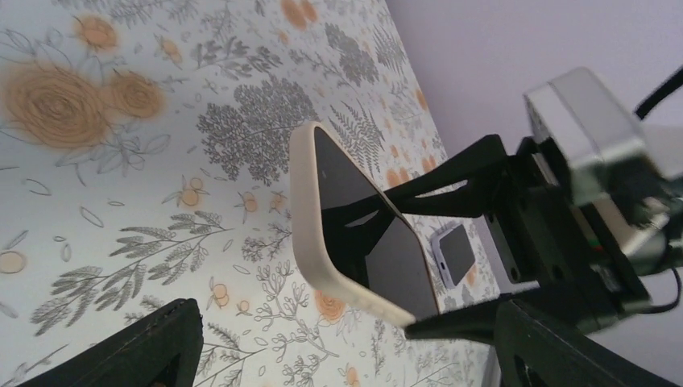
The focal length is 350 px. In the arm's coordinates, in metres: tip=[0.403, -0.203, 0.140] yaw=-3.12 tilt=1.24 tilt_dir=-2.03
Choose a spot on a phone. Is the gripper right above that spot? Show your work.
Phone: at (359, 251)
Spot straight below the gripper: (130, 355)
Offset right in the image ≈ 0.034 m
Offset up in the image ≈ 0.035 m
Image right, in the arm's axes = (cos(yaw), sin(yaw)) = (cos(-3.12), sin(-3.12)) = (-1.000, -0.022)
Image up, in the arm's axes = (-sin(yaw), cos(yaw)) = (0.022, -1.000)
Move = offset right * image right + offset up * image up = 0.034 * (-1.000, -0.022) + 0.035 * (0.022, -1.000) = (-0.033, -0.036) m
New position = tip + move = (0.403, -0.203) + (-0.033, -0.036) = (0.370, -0.239) m
Length of the move = sqrt((-0.033)^2 + (-0.036)^2) = 0.049 m
Lined up (within 0.02 m)? 0.049 >= 0.02, so no
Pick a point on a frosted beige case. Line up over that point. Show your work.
Frosted beige case: at (320, 274)
Spot straight below the gripper: (130, 355)
Offset right in the image ≈ 0.008 m
Offset up in the image ≈ 0.019 m
Image right, in the arm's axes = (cos(yaw), sin(yaw)) = (cos(-3.12), sin(-3.12)) = (-1.000, -0.022)
Image up, in the arm's axes = (-sin(yaw), cos(yaw)) = (0.022, -1.000)
Move = offset right * image right + offset up * image up = 0.008 * (-1.000, -0.022) + 0.019 * (0.022, -1.000) = (-0.008, -0.019) m
New position = tip + move = (0.403, -0.203) + (-0.008, -0.019) = (0.395, -0.222) m
Length of the move = sqrt((-0.008)^2 + (-0.019)^2) = 0.021 m
Lined up already (within 0.02 m)? 0.021 >= 0.02, so no
